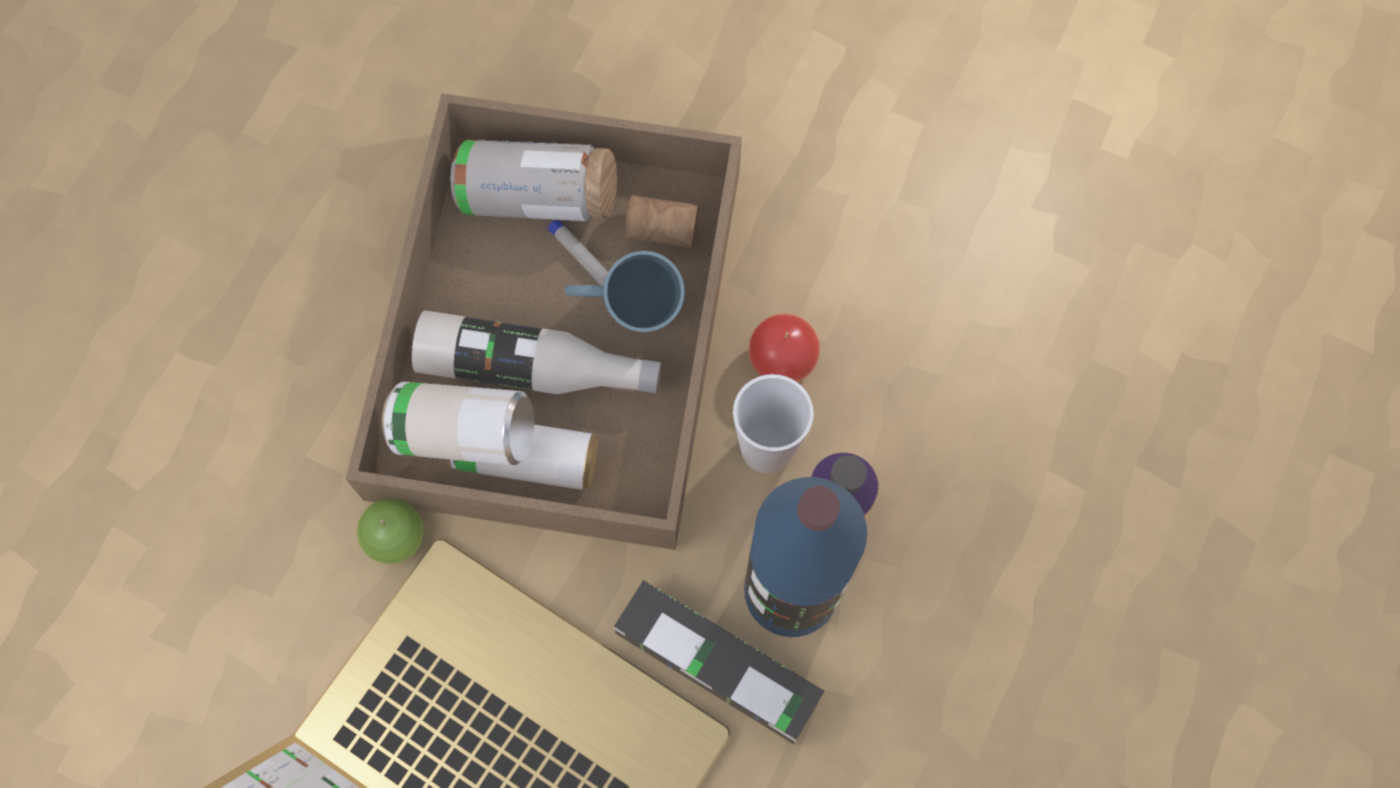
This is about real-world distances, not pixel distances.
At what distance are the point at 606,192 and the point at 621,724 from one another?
0.504 metres

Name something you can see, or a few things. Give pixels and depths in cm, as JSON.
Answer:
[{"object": "marker", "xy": [578, 251], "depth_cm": 144.7}, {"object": "bottle", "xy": [803, 555], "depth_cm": 109.8}]

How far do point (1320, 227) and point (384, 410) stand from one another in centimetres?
94.7

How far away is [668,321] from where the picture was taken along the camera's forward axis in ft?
4.372

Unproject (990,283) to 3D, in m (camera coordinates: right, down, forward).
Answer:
(0.290, -0.110, 1.458)

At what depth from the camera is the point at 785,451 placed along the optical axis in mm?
1297

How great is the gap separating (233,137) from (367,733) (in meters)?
0.632

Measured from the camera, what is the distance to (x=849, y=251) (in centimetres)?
146.8

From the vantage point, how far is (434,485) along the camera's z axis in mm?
1309

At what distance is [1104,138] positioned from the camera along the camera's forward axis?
151.2cm

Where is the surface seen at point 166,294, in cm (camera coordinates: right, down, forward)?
(-53.0, -9.9, 144.8)

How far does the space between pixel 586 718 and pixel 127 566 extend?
45.4 centimetres

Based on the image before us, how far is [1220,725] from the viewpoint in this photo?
131.8 centimetres

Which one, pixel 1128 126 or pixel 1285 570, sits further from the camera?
pixel 1128 126

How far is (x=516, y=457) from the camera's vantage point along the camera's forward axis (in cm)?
128.6

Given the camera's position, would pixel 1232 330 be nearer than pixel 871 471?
No

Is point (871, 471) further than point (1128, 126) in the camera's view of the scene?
No

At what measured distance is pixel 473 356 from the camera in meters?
1.366
